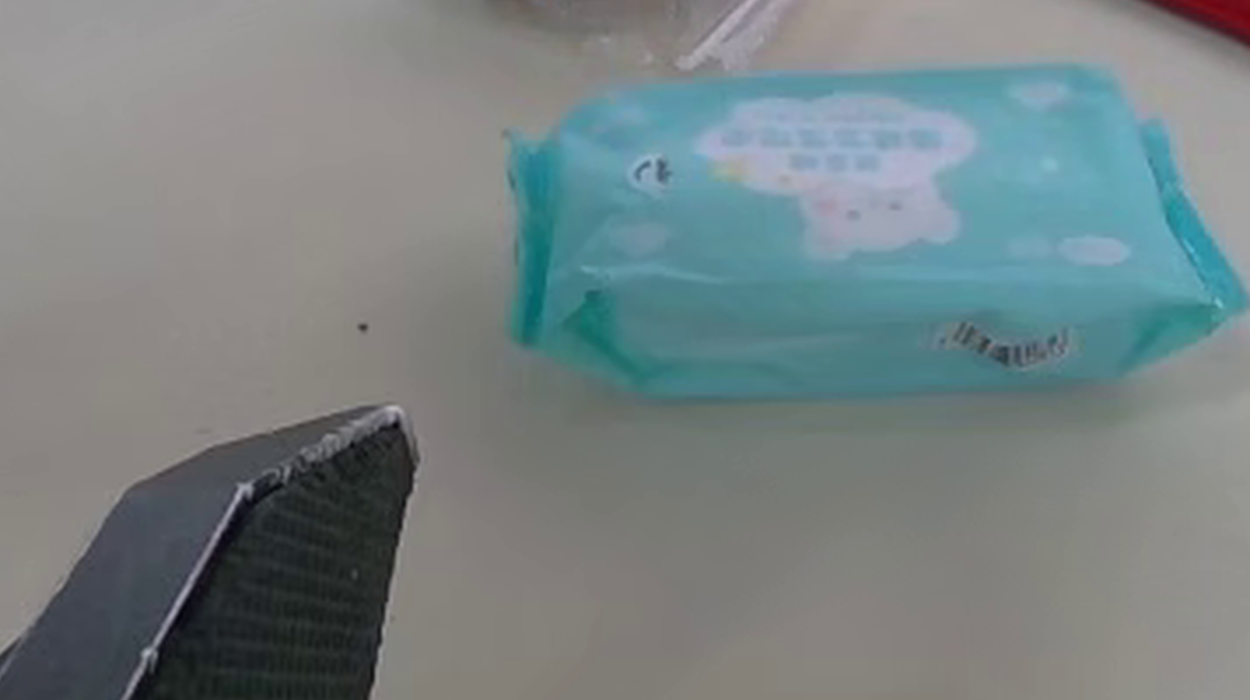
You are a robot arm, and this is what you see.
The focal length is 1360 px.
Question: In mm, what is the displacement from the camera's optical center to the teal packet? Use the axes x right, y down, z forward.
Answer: 28, -21, 191

